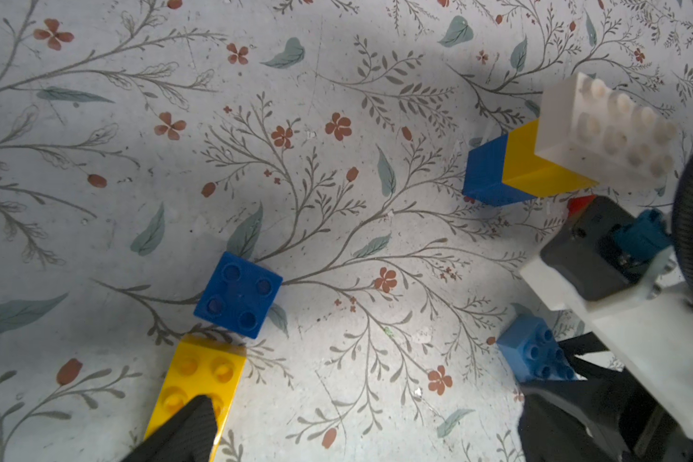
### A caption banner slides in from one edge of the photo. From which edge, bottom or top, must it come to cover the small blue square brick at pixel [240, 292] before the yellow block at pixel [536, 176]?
bottom

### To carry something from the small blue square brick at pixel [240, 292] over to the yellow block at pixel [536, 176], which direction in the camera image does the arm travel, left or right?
right

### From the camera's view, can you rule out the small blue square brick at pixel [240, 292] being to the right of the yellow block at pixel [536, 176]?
yes

